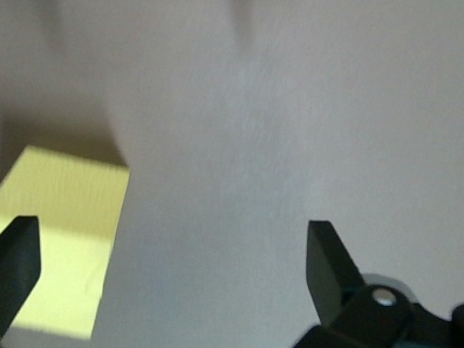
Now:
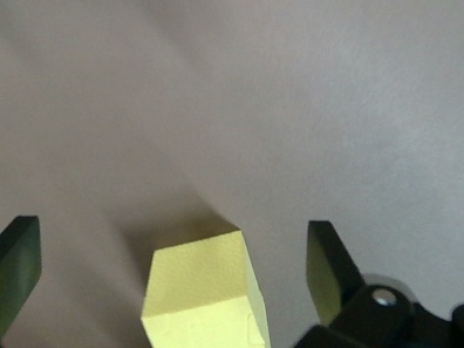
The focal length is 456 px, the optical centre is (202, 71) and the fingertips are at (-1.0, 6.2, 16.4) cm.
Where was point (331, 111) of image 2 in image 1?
[288, 102]
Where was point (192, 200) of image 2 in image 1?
[95, 116]
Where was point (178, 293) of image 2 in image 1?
[35, 206]
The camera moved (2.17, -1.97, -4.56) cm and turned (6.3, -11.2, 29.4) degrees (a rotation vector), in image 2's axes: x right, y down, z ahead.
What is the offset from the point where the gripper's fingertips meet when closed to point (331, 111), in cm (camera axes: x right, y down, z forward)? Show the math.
Match in image 1: (288, 102)
Lens distortion: small
Corrected for the turn = (288, 102) rotated by (-6.3, 11.2, -29.4) degrees = (400, 81)
Shift in x = 400 - 331 = 69 px
Pixels from centre = 400 - 202 = 198 px
Depth = (focal length * move right - pixels from centre * move ahead) / shift = (456 * 2.17 - 198 * (-4.56)) / 69 = (989.52 - (-902.88)) / 69 = 1892.4 / 69 = 27.4 cm
Right of the camera = (x - centre x) * depth / focal length = (331 - 202) * 27.4 / 456 = 7.8 cm
Down from the camera = (y - centre y) * depth / focal length = (111 - 71) * 27.4 / 456 = 2.4 cm
From the fingertips = (right, down, depth) - fingertips = (7.8, 2.4, 27.4) - (-1.0, 6.2, 16.4) = (8.8, -3.8, 11.0) cm
Is that point where the fingertips would close? no
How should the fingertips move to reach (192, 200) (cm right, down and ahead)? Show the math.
Match in image 1: (95, 116)
Lens distortion: small
Corrected for the turn = (95, 116) rotated by (-6.3, 11.2, -29.4) degrees = (229, 189)
Shift in x = 229 - 192 = 37 px
Pixels from centre = 229 - 202 = 27 px
Depth = (focal length * move right - pixels from centre * move ahead) / shift = (456 * 2.17 - 27 * (-4.56)) / 37 = (989.52 - (-123.12)) / 37 = 1112.64 / 37 = 30.1 cm
Right of the camera = (x - centre x) * depth / focal length = (192 - 202) * 30.1 / 456 = -0.7 cm
Down from the camera = (y - centre y) * depth / focal length = (200 - 71) * 30.1 / 456 = 8.5 cm
From the fingertips = (right, down, depth) - fingertips = (-0.7, 8.5, 30.1) - (-1.0, 6.2, 16.4) = (0.3, 2.3, 13.7) cm
Is that point where the fingertips would close? no
